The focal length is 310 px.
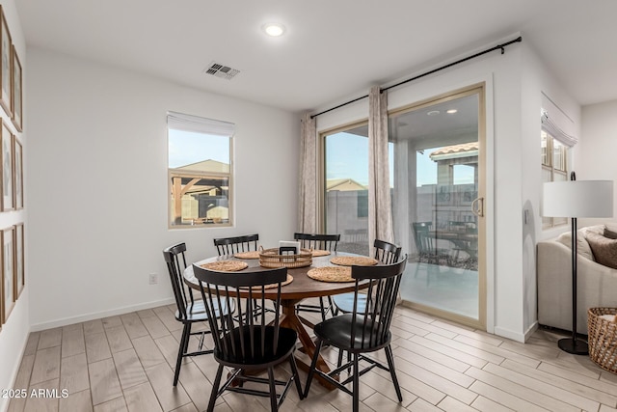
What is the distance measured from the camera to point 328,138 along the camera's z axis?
4.70 metres

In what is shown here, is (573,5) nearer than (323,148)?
Yes

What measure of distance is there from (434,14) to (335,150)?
7.71ft

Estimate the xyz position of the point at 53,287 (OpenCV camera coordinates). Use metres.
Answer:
(-2.51, 0.80, 3.01)

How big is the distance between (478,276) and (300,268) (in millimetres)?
1843

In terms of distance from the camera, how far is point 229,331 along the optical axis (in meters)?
1.61

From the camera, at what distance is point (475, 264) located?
9.95 ft

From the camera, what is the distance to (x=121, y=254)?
338 centimetres

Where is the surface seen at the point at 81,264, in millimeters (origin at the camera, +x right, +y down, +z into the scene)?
(-2334, 605, 3146)

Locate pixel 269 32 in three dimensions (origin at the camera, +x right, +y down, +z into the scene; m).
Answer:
(-0.34, -1.50, 2.65)

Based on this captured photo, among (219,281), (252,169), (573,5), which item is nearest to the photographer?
(219,281)

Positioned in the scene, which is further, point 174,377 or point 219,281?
point 174,377

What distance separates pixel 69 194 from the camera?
3078mm

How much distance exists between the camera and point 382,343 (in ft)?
5.72

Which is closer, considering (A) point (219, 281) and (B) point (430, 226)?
(A) point (219, 281)

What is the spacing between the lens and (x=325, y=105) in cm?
455

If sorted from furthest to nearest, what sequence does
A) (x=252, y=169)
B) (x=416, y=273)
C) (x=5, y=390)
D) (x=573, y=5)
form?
(x=252, y=169)
(x=416, y=273)
(x=573, y=5)
(x=5, y=390)

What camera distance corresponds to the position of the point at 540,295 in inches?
116

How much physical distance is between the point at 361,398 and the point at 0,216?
2.46m

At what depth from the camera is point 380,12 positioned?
2381 mm

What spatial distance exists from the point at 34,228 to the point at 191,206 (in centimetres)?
153

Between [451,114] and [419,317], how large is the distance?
2.18 m

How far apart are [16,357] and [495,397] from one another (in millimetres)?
3307
